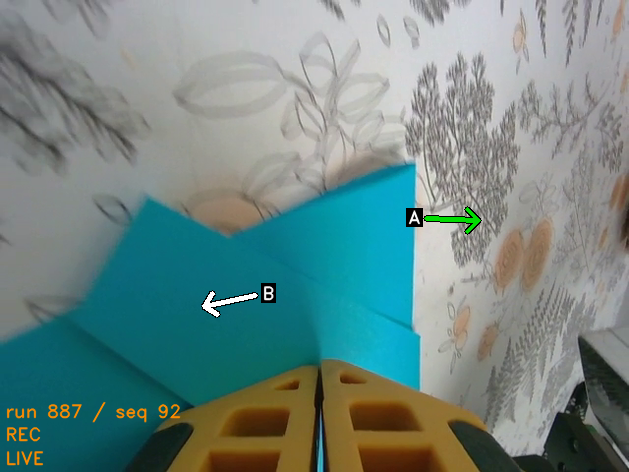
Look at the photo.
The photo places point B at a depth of sixty-seven millimetres.
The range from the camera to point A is one hundred thirty-nine millimetres.
